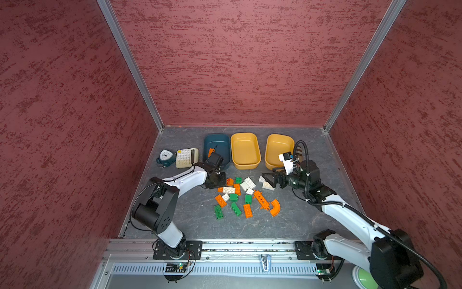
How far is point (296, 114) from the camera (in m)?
1.206
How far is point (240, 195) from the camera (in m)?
0.911
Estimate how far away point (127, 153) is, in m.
0.900
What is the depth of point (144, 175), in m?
1.044
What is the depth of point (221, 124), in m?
1.287
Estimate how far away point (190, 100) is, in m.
1.113
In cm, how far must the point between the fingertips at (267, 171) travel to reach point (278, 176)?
9.6
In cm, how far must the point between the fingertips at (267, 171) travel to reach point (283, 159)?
11.0
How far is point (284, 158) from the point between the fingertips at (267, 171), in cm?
11.6
